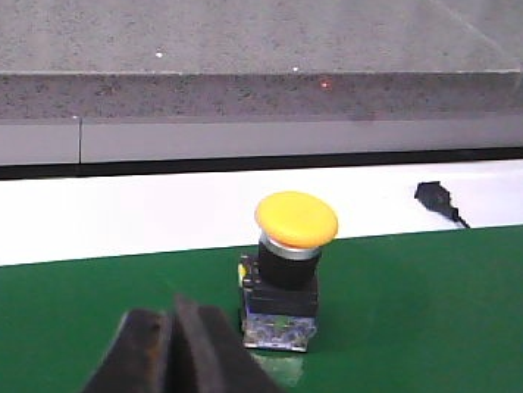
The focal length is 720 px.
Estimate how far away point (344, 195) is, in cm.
60.2
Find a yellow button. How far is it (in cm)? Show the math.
Location: (300, 221)
Edge pixels: (256, 220), (337, 220)
Apparent span = 337 - 256 = 81 px
Physical span: about 3.6 cm
Depth = focal length * physical span / apparent span = 720 * 3.6 / 81 = 32.0 cm
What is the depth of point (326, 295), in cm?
39.0
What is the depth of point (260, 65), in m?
0.576
